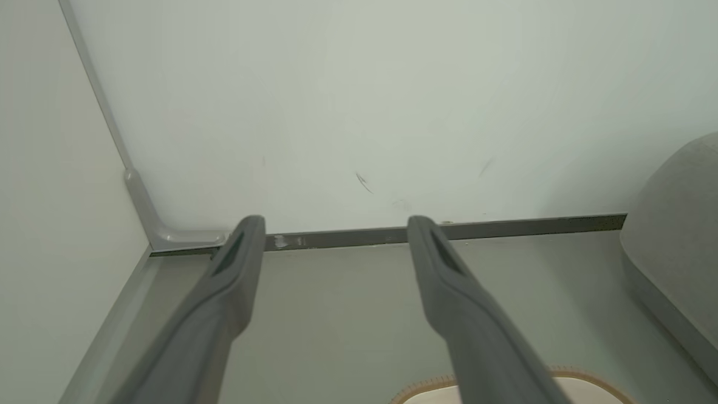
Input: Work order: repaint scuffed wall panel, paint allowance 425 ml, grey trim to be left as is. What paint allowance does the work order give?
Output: 425 ml
Input: In this picture, how far from the camera is the surface at (461, 210)? Give it in metres.
Output: around 0.878 m
Input: I'd like to know the distance between the surface at (124, 23) and the spot located at (580, 391). Give it in metres.
Output: around 0.914 m
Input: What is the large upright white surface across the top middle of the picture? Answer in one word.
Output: Wall
Input: I'm trying to figure out if the spot located at (580, 391) or the surface at (124, 23) is closer to the camera. Which?
Output: the spot located at (580, 391)
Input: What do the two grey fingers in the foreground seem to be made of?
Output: They seem to be made of plastic or rubber.
Input: is the surface at (604, 323) behind the surface at (141, 8) depth-wise
Output: yes
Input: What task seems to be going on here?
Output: The open gripper holds nothing and may be moving near the pale item with a tan edge, but the exact task isn't clear.
